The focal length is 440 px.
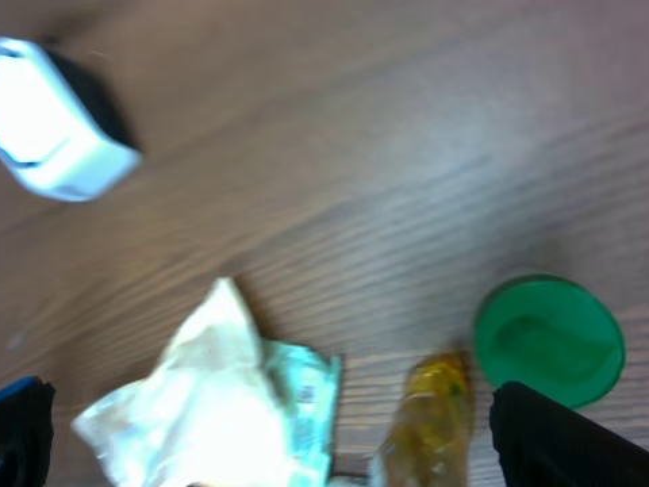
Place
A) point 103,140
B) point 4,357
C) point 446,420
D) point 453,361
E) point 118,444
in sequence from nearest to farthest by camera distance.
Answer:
point 446,420 → point 453,361 → point 103,140 → point 118,444 → point 4,357

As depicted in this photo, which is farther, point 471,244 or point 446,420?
point 471,244

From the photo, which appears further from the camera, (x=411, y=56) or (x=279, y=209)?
(x=279, y=209)

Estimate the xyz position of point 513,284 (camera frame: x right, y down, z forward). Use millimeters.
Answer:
(96, 21, 234)

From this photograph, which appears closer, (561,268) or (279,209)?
(561,268)

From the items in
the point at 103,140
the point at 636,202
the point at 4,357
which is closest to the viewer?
the point at 636,202

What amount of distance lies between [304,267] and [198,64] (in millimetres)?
202

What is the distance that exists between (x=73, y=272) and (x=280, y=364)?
251mm

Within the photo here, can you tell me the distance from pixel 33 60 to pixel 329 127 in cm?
24.5

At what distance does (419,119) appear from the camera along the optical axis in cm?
32.0

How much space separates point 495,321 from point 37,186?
0.38 meters

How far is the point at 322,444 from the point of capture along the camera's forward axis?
1.085ft

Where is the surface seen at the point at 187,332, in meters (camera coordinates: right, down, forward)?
(-0.119, 0.077, 0.371)

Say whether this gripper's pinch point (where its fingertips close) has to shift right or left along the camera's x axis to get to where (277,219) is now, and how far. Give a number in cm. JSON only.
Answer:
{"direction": "left", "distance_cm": 2.9}

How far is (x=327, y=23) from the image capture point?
1.108 feet

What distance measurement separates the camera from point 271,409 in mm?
338

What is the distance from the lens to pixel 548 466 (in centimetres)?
8.2

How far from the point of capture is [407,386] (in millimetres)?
289

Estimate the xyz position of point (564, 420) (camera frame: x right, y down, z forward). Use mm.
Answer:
(41, 30, 78)

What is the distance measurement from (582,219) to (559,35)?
118 millimetres

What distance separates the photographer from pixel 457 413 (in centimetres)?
26.2

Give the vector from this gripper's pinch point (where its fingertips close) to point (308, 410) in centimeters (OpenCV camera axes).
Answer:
(-0.3, 9.2, 23.7)

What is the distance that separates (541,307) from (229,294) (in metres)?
0.23

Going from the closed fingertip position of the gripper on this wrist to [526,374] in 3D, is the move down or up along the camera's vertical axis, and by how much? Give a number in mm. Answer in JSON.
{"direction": "down", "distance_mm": 31}

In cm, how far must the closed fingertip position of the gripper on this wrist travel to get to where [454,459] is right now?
18.2

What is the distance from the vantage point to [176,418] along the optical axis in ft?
1.15

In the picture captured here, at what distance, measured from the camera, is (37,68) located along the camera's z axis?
33.1cm
